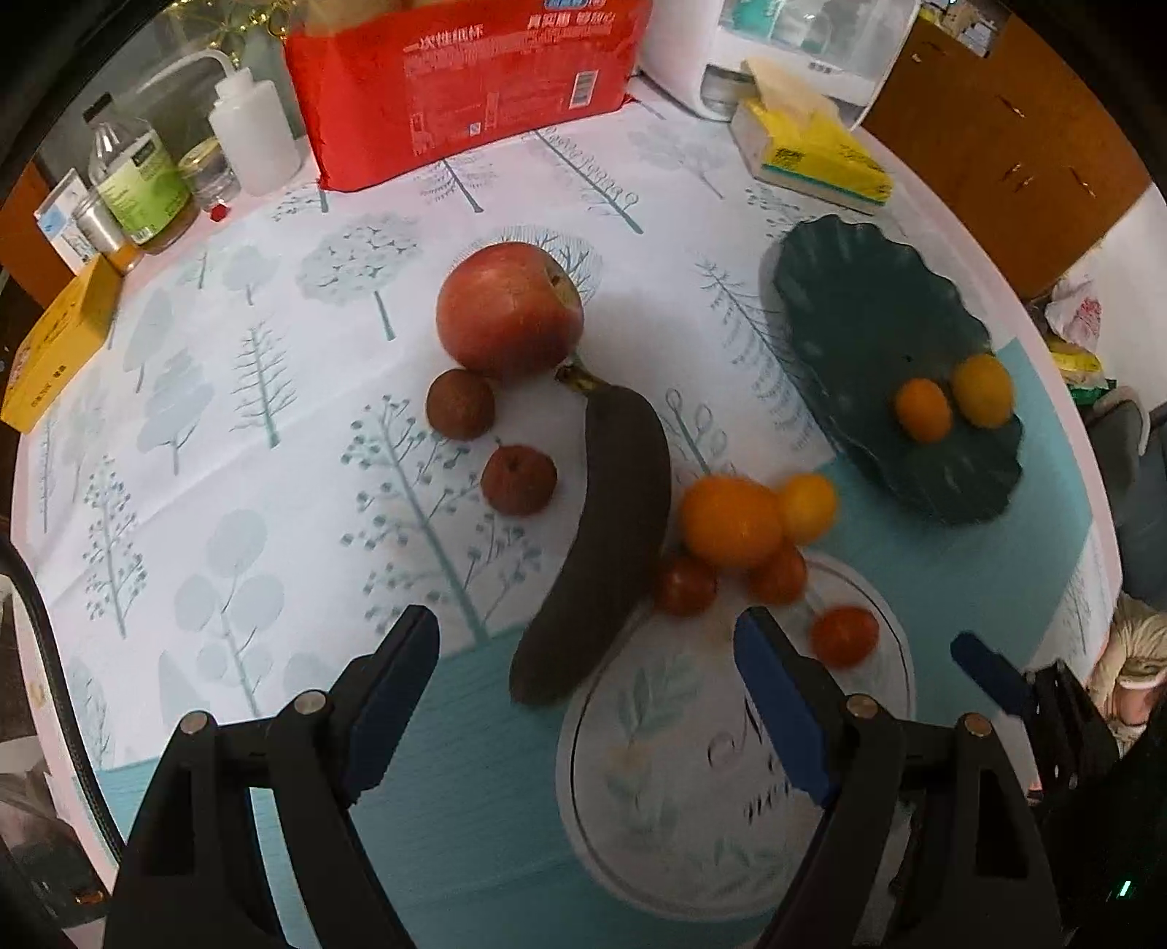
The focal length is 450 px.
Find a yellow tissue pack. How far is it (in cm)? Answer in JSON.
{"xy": [810, 150], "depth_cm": 24.8}
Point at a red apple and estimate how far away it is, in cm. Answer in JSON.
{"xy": [509, 311], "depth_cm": 16.4}
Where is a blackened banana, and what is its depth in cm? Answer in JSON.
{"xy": [606, 541], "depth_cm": 16.9}
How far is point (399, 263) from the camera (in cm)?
23.2
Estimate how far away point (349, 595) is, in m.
0.18
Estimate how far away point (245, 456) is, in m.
0.19
